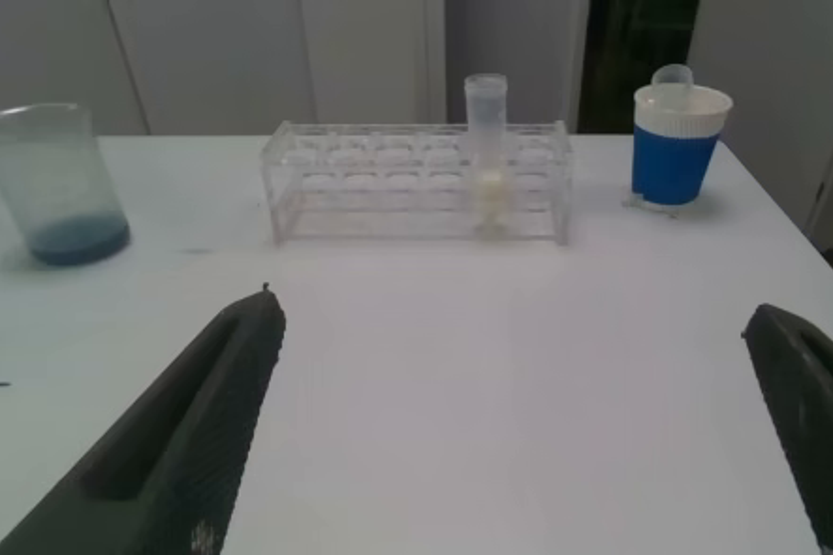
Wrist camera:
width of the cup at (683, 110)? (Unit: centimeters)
6.7 centimeters
